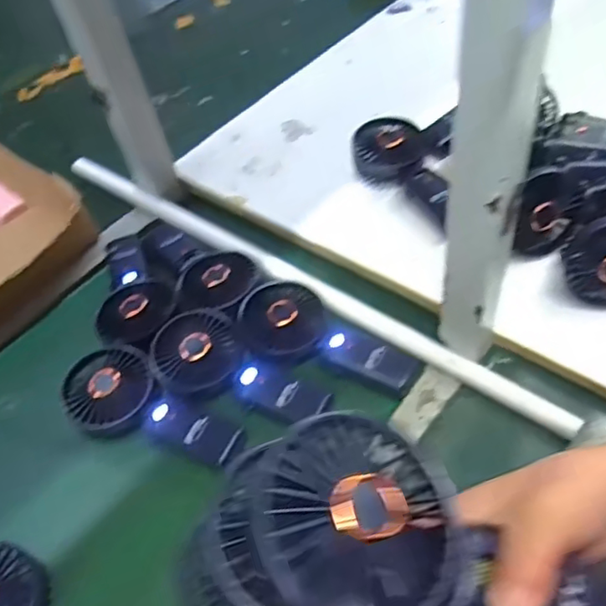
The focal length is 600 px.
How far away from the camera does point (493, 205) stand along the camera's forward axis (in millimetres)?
399

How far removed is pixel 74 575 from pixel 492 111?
47.6 cm

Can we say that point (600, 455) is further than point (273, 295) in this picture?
No

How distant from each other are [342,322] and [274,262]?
0.109 meters

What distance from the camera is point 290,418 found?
0.536 metres

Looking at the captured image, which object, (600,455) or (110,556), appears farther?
(110,556)

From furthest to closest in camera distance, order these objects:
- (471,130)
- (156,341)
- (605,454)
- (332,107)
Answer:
(332,107) > (156,341) > (471,130) > (605,454)

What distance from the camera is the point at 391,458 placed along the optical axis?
280 millimetres

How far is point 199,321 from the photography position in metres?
0.597

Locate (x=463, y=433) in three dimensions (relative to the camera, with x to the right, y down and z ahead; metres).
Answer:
(0.142, 0.115, 0.514)

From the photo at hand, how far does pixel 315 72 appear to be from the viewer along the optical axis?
34.05 inches

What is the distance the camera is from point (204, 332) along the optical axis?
1.900 feet

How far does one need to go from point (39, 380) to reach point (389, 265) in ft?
1.295

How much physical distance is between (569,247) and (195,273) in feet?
1.240

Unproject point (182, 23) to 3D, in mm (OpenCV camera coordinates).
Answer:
(-203, -476, 1055)

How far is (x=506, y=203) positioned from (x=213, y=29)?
82.2cm

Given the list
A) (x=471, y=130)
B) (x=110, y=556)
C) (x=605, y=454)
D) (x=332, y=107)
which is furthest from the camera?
(x=332, y=107)

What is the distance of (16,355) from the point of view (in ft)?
2.133

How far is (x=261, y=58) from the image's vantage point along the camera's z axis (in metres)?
1.015

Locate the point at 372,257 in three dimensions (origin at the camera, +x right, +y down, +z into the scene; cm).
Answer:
(7.5, -4.8, 63.2)

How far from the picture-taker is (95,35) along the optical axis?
59.0 cm

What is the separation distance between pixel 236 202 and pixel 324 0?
1.902ft

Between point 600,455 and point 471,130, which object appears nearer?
point 600,455
